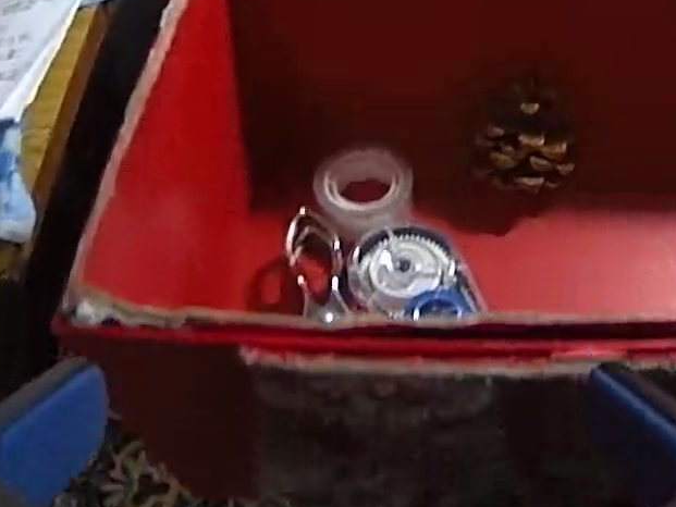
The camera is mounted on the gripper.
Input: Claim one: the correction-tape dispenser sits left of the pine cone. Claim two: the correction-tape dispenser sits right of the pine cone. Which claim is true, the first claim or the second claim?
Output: the first claim
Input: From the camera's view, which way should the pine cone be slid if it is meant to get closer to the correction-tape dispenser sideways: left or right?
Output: left
